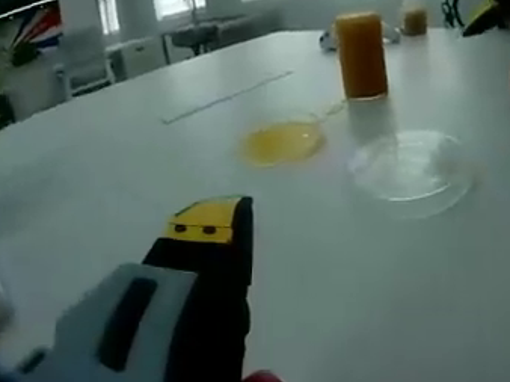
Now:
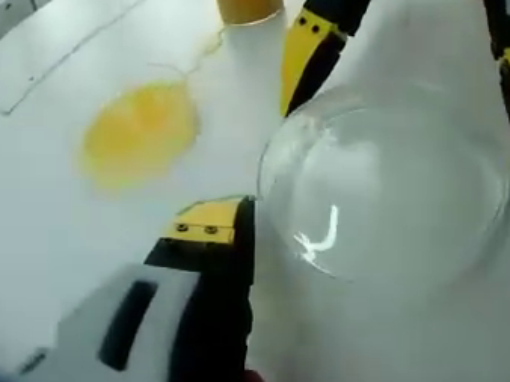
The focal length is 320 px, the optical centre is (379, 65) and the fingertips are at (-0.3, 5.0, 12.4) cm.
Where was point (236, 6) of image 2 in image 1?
[355, 87]
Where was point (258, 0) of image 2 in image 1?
[371, 85]
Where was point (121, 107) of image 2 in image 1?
[269, 132]
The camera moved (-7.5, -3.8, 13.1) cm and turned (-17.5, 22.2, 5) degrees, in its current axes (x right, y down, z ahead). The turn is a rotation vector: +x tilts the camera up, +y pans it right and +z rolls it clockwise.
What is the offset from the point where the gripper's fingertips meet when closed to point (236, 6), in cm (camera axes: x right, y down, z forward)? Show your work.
Match in image 1: (355, 87)
Lens distortion: too large to triangulate
Estimated depth ≈ 26.4 cm
Right of the camera ≈ -12.9 cm
Down from the camera ≈ -5.2 cm
From the fingertips = (right, down, depth) − fingertips = (-12.9, -5.2, 26.4) − (-0.3, 5.0, 12.4) = (-12.6, -10.2, 14.0) cm
Between the fingers? no
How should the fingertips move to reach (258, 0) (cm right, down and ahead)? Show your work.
Match in image 1: (371, 85)
Lens distortion: too large to triangulate
Estimated depth ≈ 26.9 cm
Right of the camera ≈ -10.9 cm
Down from the camera ≈ -5.8 cm
From the fingertips = (right, down, depth) − fingertips = (-10.9, -5.8, 26.9) − (-0.3, 5.0, 12.4) = (-10.6, -10.8, 14.5) cm
Between the fingers? no
